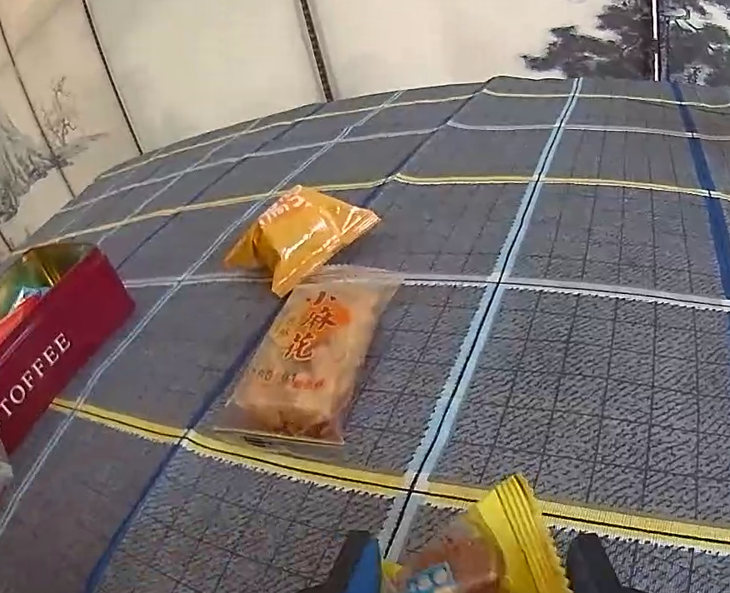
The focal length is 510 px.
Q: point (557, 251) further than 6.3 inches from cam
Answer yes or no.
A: yes
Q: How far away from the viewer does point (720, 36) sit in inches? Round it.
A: 20 inches
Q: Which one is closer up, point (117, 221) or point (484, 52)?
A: point (117, 221)
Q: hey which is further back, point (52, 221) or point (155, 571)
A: point (52, 221)
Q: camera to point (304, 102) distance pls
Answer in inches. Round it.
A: 33 inches
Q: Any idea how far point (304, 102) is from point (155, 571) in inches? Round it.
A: 32 inches
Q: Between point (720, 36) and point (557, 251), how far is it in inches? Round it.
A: 22 inches
